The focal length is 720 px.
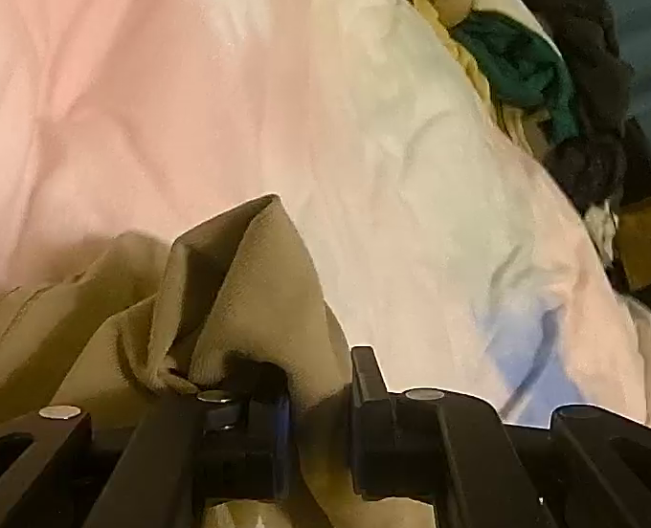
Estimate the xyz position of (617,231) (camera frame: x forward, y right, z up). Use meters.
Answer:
(1.716, 0.730, 0.071)

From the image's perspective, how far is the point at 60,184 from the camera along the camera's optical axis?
0.24 metres

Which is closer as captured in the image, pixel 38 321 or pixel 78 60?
pixel 38 321

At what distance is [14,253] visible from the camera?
217mm

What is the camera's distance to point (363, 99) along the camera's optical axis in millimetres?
446

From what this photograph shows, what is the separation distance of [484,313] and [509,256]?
7.1 cm

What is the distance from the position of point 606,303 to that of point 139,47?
0.56 m

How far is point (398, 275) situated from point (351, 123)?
3.74 inches

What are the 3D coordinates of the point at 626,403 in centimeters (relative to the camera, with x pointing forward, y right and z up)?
(65.5, 29.1, -14.1)

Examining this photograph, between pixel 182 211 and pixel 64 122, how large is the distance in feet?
0.19

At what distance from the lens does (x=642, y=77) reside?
1623 millimetres

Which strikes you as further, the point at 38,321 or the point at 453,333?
the point at 453,333

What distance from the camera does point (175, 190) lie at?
0.921 ft

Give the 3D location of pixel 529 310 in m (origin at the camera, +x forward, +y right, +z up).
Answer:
(0.549, 0.158, -0.038)

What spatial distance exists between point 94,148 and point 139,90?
40mm

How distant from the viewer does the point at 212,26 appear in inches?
12.64

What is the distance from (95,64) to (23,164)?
0.208ft

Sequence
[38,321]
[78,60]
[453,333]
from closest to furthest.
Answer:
[38,321]
[78,60]
[453,333]

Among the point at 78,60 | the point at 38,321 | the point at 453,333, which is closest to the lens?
the point at 38,321

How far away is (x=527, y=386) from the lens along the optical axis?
507mm

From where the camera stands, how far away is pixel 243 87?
1.104 feet

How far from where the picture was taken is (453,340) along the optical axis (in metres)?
0.45
